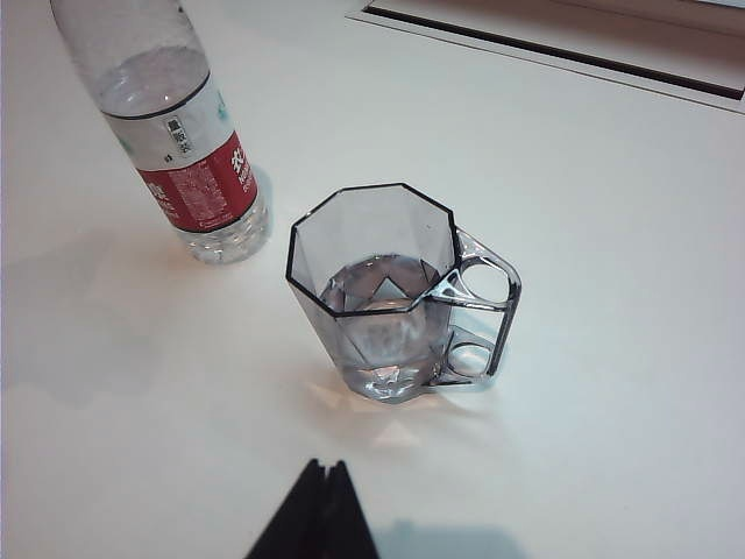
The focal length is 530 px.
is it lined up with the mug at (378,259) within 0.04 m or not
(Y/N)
N
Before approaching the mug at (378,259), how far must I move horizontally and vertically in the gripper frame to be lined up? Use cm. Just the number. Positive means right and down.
[0.5, 6.2]
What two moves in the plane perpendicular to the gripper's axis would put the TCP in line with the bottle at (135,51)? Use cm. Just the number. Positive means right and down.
[-11.3, -4.1]
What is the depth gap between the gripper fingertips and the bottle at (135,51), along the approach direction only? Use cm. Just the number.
21.1
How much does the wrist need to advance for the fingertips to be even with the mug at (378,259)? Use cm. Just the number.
19.3
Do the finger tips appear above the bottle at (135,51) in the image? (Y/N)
N
